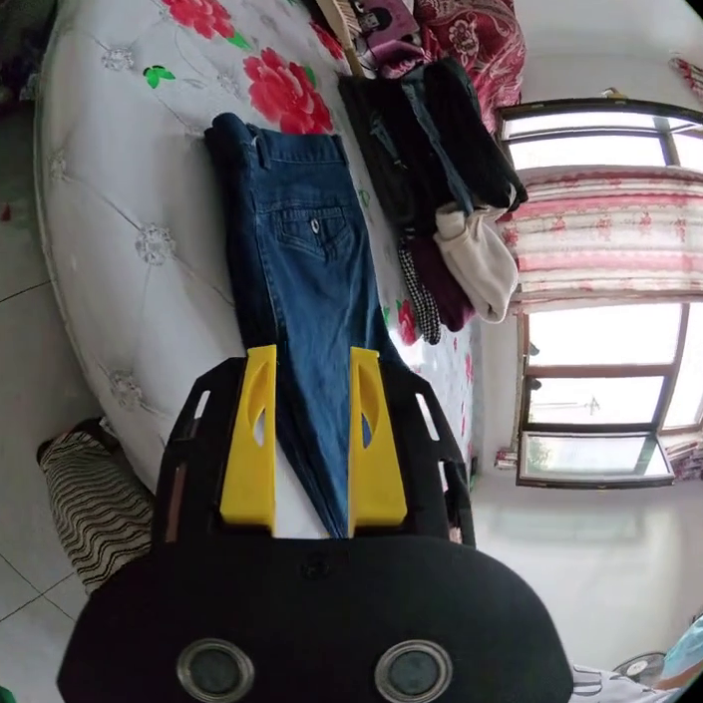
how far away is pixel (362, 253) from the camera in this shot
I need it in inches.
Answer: 15.4 in from the camera.
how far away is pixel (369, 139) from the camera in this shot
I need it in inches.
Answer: 19.1 in from the camera.
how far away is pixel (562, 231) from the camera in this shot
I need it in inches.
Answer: 56.4 in from the camera.
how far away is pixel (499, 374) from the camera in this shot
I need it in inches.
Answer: 83.0 in from the camera.
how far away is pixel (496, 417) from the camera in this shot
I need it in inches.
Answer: 90.0 in from the camera.
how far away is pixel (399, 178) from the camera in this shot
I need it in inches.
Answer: 20.8 in from the camera.
